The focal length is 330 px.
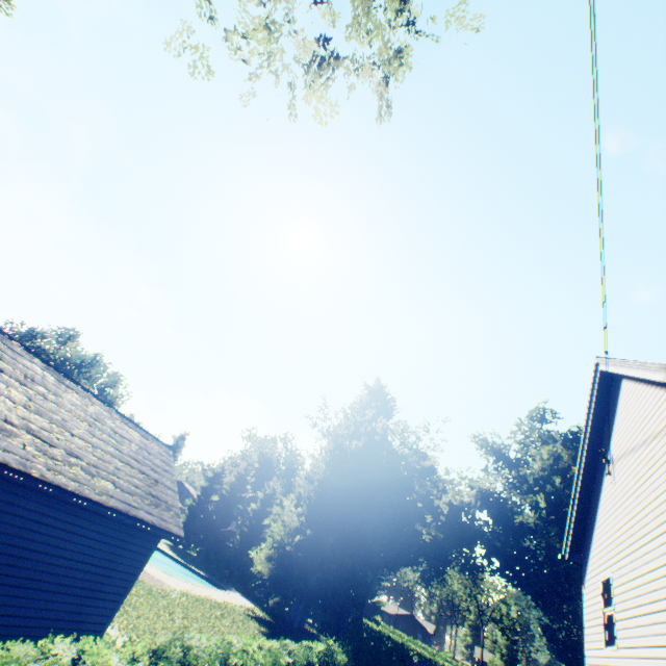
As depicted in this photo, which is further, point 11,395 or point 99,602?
point 99,602

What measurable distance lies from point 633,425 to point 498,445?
4435 centimetres

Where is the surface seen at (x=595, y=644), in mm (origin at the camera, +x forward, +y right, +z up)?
(8906, 7028, -8336)

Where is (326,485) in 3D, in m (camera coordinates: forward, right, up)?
(31.81, -0.65, -14.56)

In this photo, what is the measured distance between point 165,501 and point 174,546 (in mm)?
42015

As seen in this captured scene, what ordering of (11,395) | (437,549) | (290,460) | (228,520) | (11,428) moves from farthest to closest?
(290,460), (437,549), (228,520), (11,395), (11,428)

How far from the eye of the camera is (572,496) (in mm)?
11000

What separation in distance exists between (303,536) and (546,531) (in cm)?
3296

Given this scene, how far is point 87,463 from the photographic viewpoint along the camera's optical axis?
344 inches

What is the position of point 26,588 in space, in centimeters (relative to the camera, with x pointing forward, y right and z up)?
(741, -682, -569)

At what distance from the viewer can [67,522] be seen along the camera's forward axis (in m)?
8.00

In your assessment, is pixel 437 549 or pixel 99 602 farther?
pixel 437 549

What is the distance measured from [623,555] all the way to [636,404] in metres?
3.54

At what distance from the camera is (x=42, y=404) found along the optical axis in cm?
841

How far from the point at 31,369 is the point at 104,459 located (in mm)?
3056

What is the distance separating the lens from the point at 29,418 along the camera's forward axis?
781cm

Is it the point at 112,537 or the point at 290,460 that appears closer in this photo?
the point at 112,537

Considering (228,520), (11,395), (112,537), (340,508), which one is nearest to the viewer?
(11,395)

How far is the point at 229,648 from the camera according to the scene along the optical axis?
937 cm

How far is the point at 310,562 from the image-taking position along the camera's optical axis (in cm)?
2805

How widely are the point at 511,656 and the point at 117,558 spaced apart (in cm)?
9247

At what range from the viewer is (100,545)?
876 centimetres

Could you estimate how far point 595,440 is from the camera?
10469 mm
